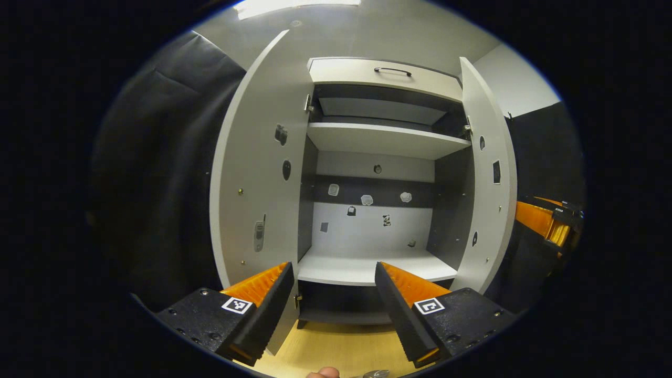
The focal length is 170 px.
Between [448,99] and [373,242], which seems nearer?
[448,99]

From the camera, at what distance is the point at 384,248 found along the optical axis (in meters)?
0.618

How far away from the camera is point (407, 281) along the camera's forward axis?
0.102 metres

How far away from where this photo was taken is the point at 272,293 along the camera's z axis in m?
0.090

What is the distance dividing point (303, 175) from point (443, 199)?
497 mm

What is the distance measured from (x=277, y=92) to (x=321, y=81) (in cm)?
26.5

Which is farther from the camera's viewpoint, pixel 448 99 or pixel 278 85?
pixel 448 99

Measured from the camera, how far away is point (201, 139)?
0.453 meters

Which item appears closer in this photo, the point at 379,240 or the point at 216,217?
the point at 216,217

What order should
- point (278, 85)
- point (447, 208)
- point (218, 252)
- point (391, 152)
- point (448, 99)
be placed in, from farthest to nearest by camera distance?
point (391, 152)
point (447, 208)
point (448, 99)
point (278, 85)
point (218, 252)

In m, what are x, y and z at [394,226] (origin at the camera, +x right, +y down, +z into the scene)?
(0.229, 0.158, 0.619)

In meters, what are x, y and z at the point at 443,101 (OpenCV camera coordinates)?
(0.341, -0.322, 0.377)

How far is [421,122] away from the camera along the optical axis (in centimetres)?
57.6

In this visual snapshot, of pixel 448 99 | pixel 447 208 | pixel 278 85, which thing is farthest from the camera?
pixel 447 208

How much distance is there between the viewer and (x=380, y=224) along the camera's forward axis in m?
0.626

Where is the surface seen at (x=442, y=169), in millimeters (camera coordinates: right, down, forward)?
(406, -92, 540)

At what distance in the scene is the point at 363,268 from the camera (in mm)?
448

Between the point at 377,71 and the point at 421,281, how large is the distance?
1.858ft

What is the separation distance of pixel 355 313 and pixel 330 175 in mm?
575

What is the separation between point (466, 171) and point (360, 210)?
417 millimetres

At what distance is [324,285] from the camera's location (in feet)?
1.846

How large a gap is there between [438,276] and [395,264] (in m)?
0.160

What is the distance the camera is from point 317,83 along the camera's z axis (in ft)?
1.294
